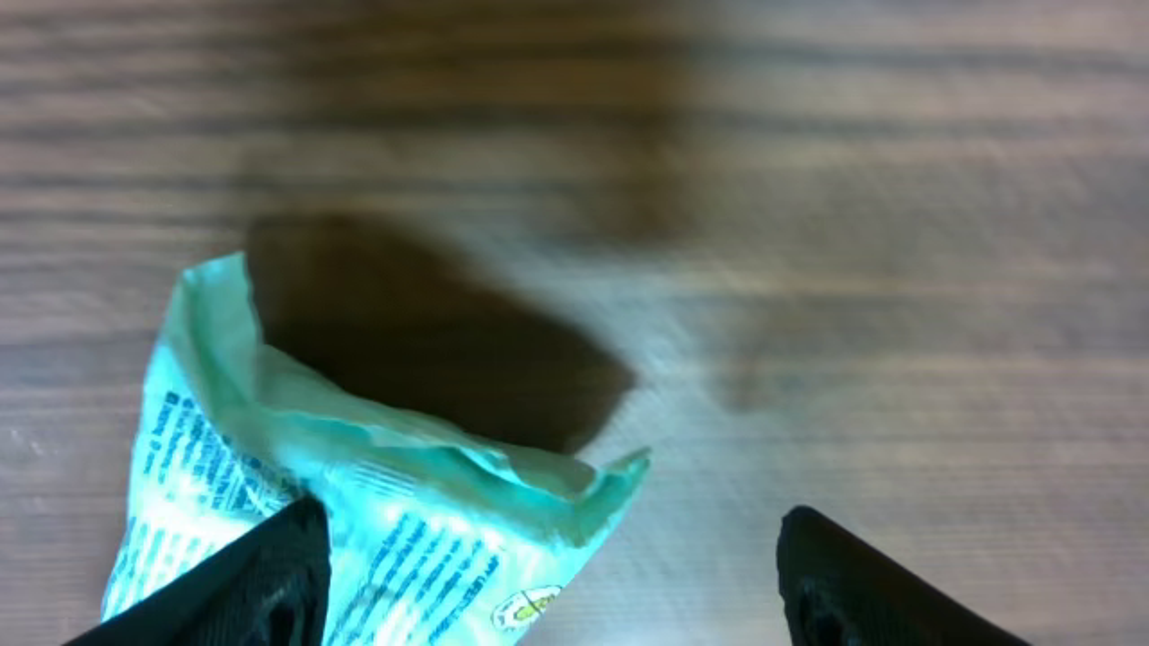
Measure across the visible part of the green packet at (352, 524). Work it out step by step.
Actual span ≈ 7.1 cm
Edge pixels: (140, 422), (539, 615)
Span in pixels = √((539 − 140)² + (615 − 422)²) = 443 px
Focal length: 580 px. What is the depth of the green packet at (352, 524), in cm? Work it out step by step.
Distance from the camera = focal length × actual span / span in pixels = 580 × 7.1 / 443 = 9.3 cm
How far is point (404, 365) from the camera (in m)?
0.108
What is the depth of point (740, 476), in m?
0.122
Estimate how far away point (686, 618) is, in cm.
14.5
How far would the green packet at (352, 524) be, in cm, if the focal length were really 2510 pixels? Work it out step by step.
Distance from the camera = focal length × actual span / span in pixels = 2510 × 7.1 / 443 = 40.2 cm
